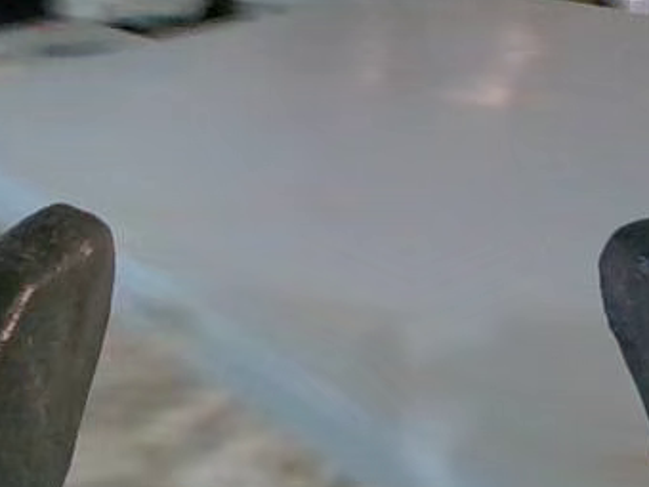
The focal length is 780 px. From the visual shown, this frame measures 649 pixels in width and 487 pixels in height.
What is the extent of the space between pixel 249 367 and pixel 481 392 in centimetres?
9.8

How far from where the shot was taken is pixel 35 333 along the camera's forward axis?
0.072m

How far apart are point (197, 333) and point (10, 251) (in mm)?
279

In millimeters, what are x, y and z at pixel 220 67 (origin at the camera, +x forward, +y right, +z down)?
(787, -109, -183)

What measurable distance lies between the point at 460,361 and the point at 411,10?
68.7 centimetres

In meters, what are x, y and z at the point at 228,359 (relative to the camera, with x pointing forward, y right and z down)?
(0.343, -0.043, 0.050)

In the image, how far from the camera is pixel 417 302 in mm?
375

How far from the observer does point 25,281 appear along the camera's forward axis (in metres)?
0.074

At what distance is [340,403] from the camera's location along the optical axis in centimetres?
31.2

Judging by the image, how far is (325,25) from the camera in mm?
877

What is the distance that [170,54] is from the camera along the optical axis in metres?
0.814

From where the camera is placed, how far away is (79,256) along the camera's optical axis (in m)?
0.088

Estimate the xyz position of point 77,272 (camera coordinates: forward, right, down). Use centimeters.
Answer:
(8.6, -2.8, 0.3)

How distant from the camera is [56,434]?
0.080 meters

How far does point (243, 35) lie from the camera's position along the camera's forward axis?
2.784 feet
